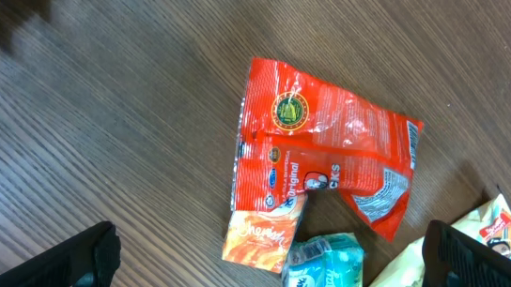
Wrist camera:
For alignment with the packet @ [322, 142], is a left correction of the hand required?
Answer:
No
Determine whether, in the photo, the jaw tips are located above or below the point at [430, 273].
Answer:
Above
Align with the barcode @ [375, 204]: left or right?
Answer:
Right
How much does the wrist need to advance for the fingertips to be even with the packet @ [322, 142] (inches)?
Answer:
5 in
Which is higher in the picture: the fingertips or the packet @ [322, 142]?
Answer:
The packet @ [322, 142]
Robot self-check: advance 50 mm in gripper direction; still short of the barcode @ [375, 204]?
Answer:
Yes
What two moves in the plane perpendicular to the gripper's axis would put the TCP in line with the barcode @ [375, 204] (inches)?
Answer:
3 in right; 3 in down
